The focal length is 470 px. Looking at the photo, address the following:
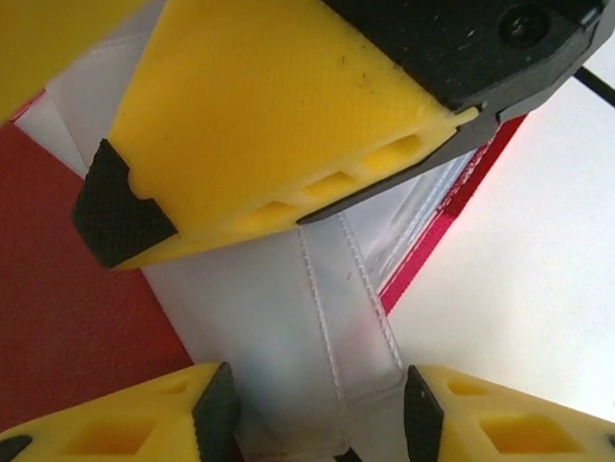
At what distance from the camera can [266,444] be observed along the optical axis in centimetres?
9.7

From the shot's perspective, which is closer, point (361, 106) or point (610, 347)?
point (361, 106)

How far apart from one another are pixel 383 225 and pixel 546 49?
0.182ft

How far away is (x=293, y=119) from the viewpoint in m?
0.07

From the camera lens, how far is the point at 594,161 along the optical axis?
106 mm

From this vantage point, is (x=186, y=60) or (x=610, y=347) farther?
(x=610, y=347)

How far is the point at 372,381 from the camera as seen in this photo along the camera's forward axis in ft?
0.32

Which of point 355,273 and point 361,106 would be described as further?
point 355,273

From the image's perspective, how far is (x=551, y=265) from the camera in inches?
3.97

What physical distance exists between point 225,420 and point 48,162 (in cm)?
7.8

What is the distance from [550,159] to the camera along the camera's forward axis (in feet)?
0.35

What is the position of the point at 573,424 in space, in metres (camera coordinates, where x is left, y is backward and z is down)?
(-0.038, -0.067, 0.027)

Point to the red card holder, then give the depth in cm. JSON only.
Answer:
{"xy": [17, 285], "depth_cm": 11.1}

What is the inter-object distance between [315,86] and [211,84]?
17 millimetres

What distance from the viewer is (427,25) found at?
0.06 metres

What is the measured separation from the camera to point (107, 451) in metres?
0.07

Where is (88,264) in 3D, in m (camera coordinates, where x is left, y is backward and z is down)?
(0.051, -0.110, 0.008)

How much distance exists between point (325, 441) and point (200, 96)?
0.230 feet
